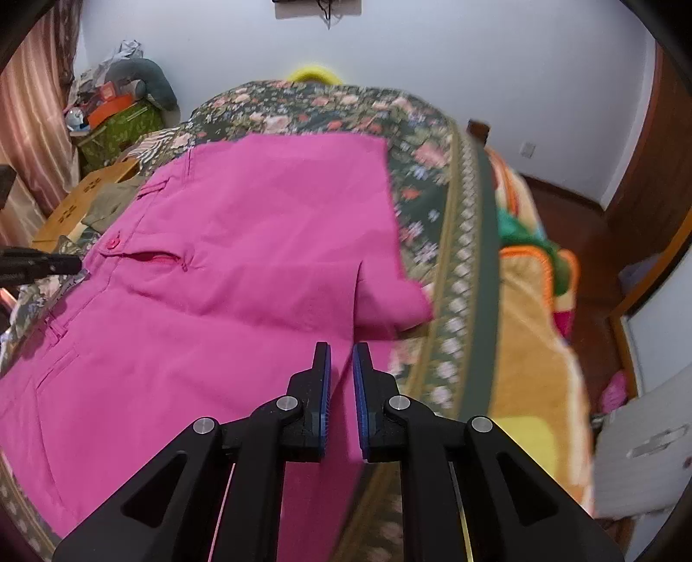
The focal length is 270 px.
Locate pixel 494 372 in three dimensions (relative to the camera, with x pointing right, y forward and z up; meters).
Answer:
(0.116, 0.166, -0.063)

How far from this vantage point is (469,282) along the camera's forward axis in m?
0.209

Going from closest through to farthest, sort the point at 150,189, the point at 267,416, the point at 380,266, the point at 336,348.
the point at 267,416 → the point at 336,348 → the point at 380,266 → the point at 150,189

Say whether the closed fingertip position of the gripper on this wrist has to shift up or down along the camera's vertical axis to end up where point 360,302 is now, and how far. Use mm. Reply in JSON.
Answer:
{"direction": "up", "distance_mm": 27}

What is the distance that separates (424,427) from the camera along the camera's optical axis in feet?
0.212

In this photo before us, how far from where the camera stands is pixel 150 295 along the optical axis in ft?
0.623

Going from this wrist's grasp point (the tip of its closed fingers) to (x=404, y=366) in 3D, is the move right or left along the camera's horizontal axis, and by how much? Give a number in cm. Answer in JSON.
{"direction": "right", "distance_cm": 4.2}

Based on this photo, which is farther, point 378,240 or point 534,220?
point 534,220

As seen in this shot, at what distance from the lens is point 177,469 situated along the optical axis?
0.048m

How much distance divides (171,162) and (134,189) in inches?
9.66

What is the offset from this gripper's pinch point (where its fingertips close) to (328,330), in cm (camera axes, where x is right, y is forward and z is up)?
(-0.7, 3.3, 1.0)

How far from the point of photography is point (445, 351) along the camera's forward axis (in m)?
0.173

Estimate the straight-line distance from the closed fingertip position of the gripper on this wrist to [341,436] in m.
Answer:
0.047

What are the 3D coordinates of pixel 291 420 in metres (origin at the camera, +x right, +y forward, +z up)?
(-0.014, 0.071, -0.039)

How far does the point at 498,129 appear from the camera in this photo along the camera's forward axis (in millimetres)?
1117

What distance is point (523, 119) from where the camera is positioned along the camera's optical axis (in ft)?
3.342

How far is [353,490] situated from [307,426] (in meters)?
0.087

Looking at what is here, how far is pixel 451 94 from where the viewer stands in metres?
1.027

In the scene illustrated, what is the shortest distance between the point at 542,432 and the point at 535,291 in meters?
0.143

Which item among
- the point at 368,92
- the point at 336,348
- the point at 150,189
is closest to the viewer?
the point at 336,348

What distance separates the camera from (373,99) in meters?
0.456

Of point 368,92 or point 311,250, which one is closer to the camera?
point 311,250

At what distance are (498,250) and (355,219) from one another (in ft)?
0.472

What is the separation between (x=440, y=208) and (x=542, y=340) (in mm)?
164

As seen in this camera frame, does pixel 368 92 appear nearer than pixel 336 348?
No

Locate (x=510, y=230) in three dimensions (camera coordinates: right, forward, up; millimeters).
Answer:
(187, 242, 62)

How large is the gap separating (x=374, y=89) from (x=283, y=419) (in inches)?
26.03
